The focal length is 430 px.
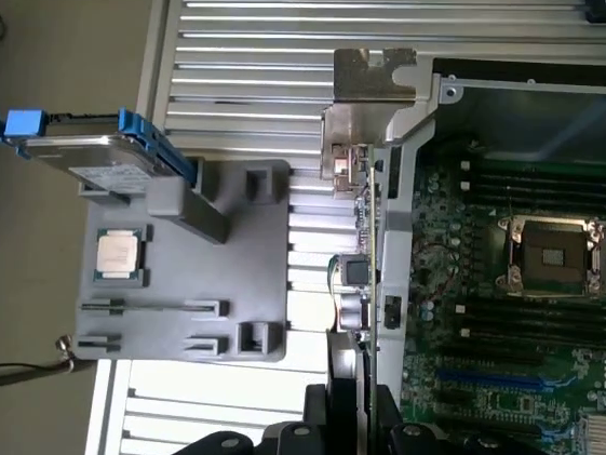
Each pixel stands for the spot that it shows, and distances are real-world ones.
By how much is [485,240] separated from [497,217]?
25mm

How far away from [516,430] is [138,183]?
410 mm

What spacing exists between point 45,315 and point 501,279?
4.669 feet

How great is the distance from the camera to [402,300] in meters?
0.252

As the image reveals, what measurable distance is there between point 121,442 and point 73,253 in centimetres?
112.9

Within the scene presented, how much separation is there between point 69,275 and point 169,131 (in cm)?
110.8

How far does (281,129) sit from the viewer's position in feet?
1.531

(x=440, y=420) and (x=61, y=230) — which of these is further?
(x=61, y=230)

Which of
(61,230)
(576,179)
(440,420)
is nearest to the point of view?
(440,420)

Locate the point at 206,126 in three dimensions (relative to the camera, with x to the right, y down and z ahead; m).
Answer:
(-0.106, -0.111, 0.478)

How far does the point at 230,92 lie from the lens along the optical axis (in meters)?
0.483

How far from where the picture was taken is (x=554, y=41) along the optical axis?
45.1 centimetres

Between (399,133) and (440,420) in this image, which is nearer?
(399,133)

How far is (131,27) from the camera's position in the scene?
58.25 inches

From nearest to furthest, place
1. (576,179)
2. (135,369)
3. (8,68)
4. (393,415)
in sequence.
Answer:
(393,415)
(576,179)
(135,369)
(8,68)

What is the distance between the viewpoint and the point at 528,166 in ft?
1.328

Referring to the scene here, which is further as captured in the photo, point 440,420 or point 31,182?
point 31,182

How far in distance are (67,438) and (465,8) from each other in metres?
1.493

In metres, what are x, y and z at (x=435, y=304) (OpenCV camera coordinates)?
(0.124, 0.072, 0.391)

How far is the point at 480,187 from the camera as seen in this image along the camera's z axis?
0.406m

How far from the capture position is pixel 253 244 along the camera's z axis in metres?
0.438

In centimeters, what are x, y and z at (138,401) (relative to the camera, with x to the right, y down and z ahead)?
(-16.7, 17.7, 42.9)

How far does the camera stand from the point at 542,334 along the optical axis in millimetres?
373
